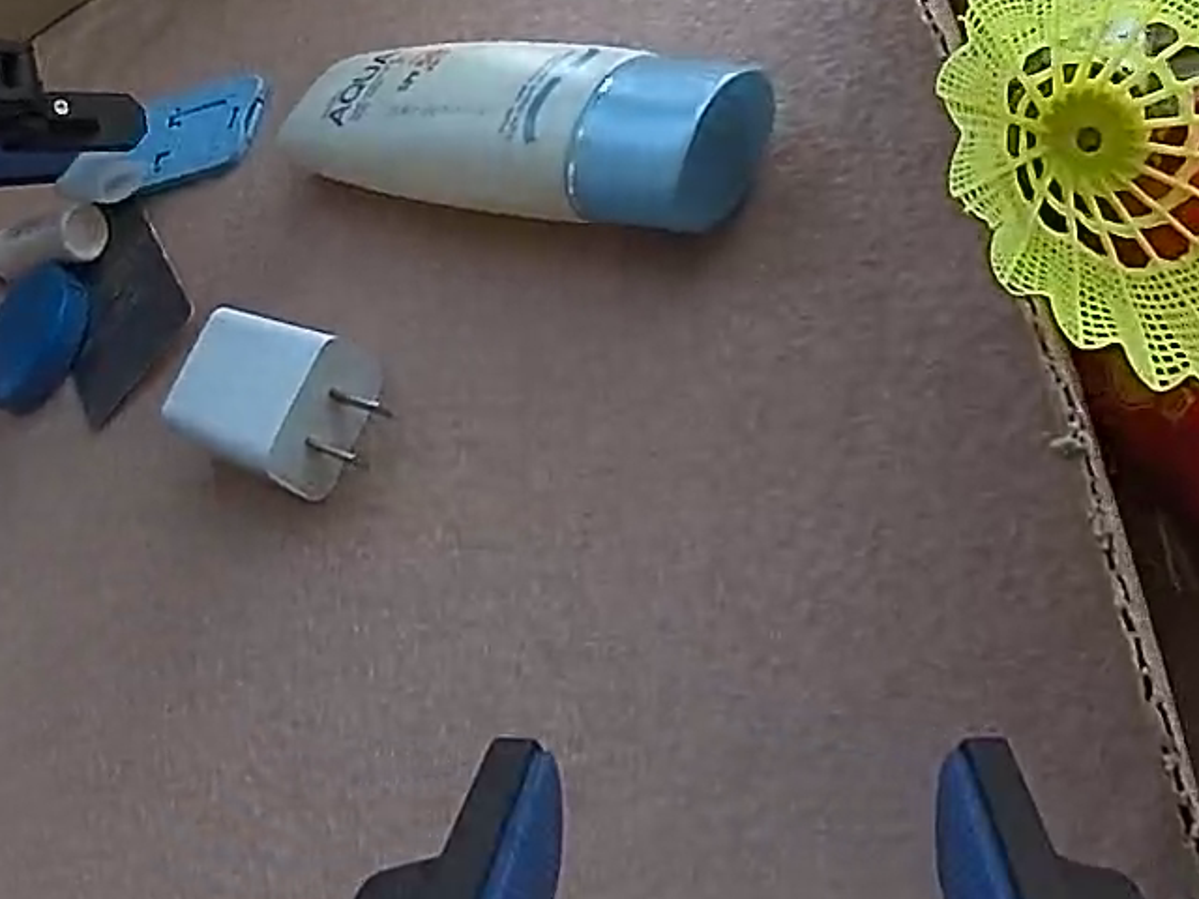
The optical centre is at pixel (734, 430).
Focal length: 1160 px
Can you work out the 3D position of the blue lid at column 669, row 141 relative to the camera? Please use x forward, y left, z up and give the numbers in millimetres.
(227, 15, 67)
